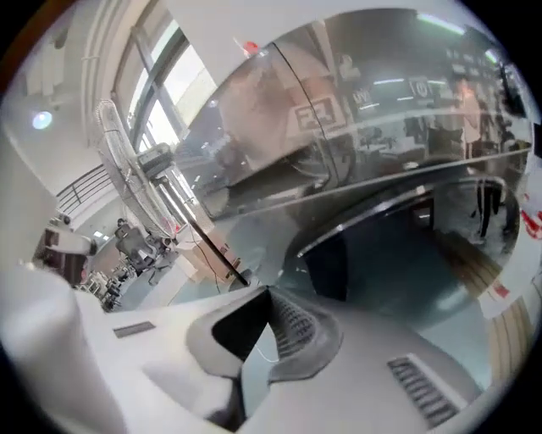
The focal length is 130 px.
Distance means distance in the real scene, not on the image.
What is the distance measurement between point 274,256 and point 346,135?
6.86 inches

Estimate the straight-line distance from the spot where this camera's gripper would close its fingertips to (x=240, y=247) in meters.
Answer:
0.13

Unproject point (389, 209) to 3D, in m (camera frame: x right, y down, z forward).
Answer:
(0.098, -0.009, 0.083)

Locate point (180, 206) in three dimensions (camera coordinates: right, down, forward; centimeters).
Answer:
(-50.6, -8.4, 63.4)

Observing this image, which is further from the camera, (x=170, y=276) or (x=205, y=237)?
(x=170, y=276)

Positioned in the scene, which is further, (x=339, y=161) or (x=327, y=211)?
(x=327, y=211)

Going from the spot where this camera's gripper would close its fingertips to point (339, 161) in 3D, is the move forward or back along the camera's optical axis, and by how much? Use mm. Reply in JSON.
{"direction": "back", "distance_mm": 18}

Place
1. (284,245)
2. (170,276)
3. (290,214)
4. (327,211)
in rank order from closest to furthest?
(327,211) < (290,214) < (284,245) < (170,276)

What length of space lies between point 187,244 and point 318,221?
1210 mm

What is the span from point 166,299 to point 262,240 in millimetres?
1949

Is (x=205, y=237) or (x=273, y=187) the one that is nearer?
(x=273, y=187)

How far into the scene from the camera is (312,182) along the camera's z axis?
0.353ft

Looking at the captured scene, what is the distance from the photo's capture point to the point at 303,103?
0.244 feet

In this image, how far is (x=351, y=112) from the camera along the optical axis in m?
0.06

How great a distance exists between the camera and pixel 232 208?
0.17 m

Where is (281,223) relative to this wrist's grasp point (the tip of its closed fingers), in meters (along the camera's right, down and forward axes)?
(0.020, -0.051, 0.042)

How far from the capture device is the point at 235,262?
118.2cm

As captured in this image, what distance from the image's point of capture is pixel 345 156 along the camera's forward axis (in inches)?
3.30

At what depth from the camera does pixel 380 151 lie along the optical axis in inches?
2.73

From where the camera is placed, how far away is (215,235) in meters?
1.07

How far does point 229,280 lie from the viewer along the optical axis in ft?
3.53

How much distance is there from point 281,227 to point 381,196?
0.11 metres

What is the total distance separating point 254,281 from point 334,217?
96.9 cm

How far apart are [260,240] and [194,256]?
3.244 ft

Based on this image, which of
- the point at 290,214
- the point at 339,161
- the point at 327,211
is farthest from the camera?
the point at 290,214

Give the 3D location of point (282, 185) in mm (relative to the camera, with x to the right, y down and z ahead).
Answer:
(11, -35, 122)

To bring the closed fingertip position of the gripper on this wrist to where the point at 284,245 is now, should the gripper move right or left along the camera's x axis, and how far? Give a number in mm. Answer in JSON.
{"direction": "right", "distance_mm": 26}
